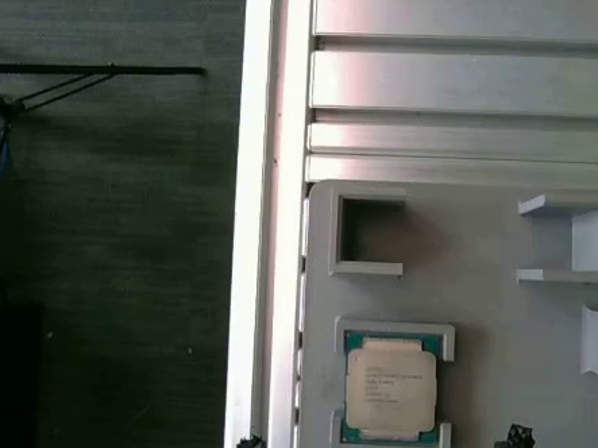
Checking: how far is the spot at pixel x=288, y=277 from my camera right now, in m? The depth is 0.284m.
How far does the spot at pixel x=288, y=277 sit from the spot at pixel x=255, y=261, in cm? ~1.9cm
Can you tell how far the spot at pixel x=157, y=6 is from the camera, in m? Around 1.216m.
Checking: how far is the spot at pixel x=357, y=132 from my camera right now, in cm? Close to 28.6cm.
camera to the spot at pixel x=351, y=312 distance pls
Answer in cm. I'd estimate 27.1cm.
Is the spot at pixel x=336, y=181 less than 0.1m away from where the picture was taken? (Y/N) N.
